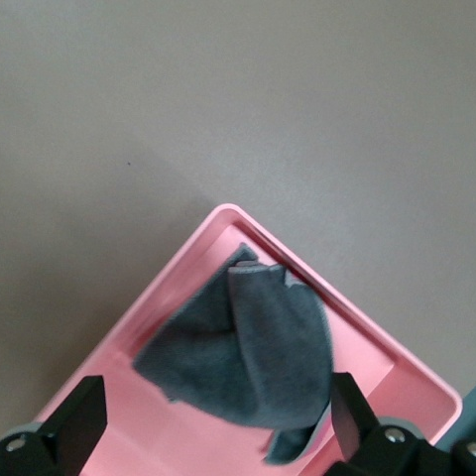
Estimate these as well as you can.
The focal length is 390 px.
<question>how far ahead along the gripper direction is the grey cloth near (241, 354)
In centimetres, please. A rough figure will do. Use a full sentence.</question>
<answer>The along-axis distance from the fingertips to the grey cloth works out to 19 centimetres.</answer>
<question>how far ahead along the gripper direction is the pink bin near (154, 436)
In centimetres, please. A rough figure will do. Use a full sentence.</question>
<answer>The along-axis distance from the fingertips to the pink bin works out to 21 centimetres.</answer>
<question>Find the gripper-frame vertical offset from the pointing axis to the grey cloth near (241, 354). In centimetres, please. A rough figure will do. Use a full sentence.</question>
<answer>For the arm to point straight at the grey cloth near (241, 354), its up/down shift in the gripper's frame is 7 centimetres down.</answer>
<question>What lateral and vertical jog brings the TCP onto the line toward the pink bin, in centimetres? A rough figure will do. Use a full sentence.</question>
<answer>The sideways and vertical offset from the gripper's axis to the pink bin is 8 centimetres to the left and 17 centimetres down.</answer>
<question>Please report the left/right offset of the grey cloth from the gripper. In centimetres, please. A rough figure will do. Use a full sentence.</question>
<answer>The lateral shift required before the jaws line up with the grey cloth is 1 centimetre to the right.</answer>
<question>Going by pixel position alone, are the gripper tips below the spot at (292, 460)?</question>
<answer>No.</answer>
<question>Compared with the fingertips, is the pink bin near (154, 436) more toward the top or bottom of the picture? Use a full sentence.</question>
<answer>The pink bin near (154, 436) is closer to the bottom edge than the fingertips.</answer>
